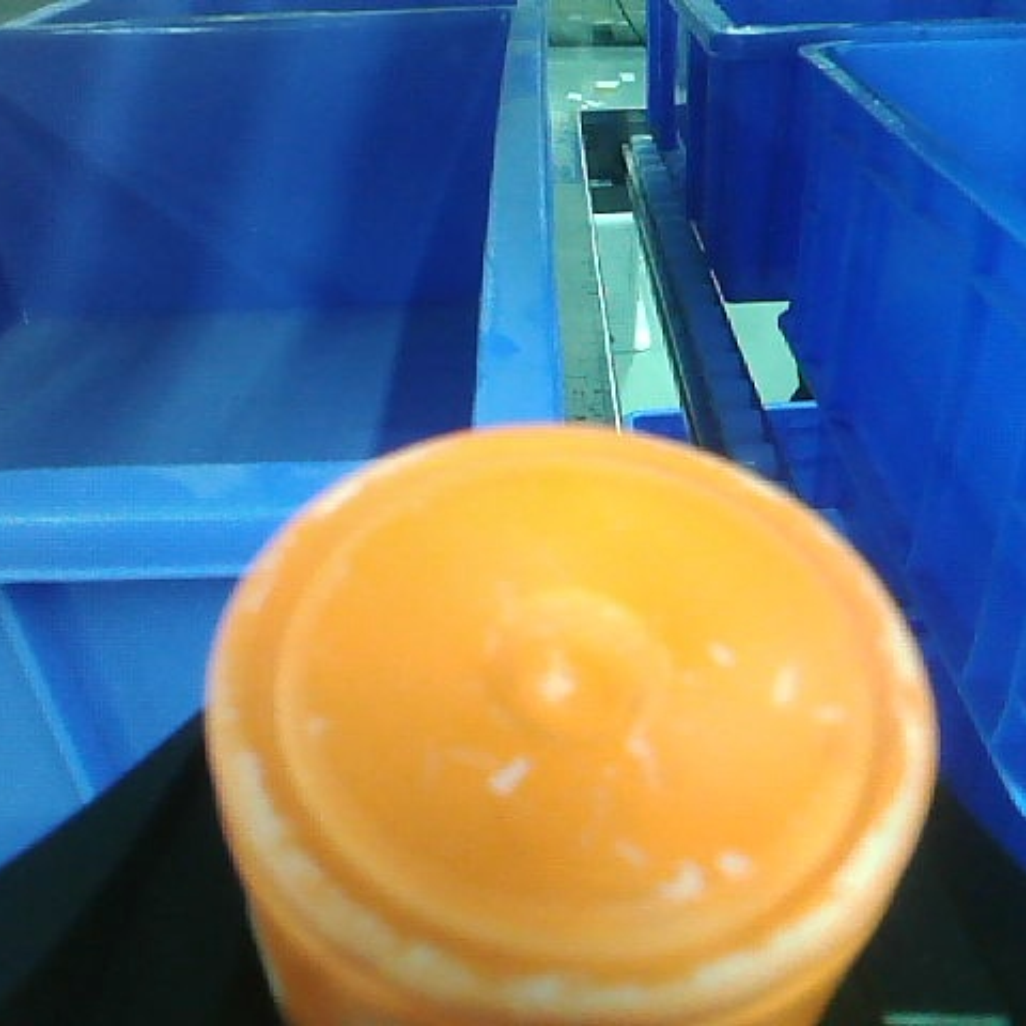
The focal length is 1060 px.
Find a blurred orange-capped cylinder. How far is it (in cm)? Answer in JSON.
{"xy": [569, 685], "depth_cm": 7.5}
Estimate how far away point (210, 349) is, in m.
0.609
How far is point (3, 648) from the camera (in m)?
0.213
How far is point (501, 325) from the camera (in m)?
0.238
